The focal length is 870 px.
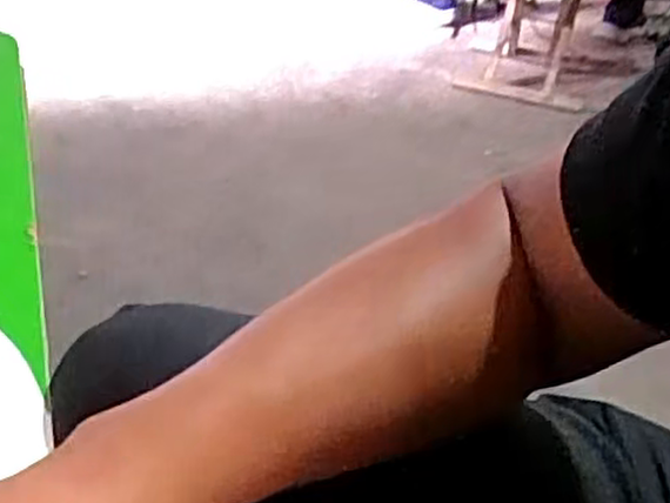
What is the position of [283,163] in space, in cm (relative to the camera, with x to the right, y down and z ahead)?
(-10.9, -17.8, 180.4)

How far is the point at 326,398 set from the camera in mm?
325

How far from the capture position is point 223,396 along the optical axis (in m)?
0.30

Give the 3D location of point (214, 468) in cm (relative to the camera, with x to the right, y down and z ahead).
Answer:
(-3.9, 7.0, 27.4)

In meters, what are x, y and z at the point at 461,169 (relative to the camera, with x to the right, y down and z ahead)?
(0.257, -0.166, 1.875)

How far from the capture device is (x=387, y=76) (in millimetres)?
2093

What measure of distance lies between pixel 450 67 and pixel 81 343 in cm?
187.9

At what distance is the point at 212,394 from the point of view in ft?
0.98

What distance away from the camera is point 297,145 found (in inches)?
73.49

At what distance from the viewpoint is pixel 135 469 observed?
0.839 ft

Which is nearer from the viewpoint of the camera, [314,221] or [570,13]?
[314,221]

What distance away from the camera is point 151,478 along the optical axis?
0.25m

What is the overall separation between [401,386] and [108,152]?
138.3 centimetres

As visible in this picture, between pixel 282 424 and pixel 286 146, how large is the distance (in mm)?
1574

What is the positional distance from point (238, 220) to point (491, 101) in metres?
0.71

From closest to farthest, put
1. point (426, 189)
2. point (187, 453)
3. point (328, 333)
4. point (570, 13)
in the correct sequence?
point (187, 453), point (328, 333), point (426, 189), point (570, 13)

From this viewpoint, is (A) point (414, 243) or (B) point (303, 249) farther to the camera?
(B) point (303, 249)

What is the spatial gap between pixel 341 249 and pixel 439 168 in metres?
0.30

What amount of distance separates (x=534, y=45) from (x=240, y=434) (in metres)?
2.17

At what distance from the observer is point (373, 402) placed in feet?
1.11

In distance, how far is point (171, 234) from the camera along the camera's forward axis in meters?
1.55

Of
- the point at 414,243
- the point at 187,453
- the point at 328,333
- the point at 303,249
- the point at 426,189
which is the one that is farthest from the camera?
the point at 426,189

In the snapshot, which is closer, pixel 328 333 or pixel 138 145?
pixel 328 333
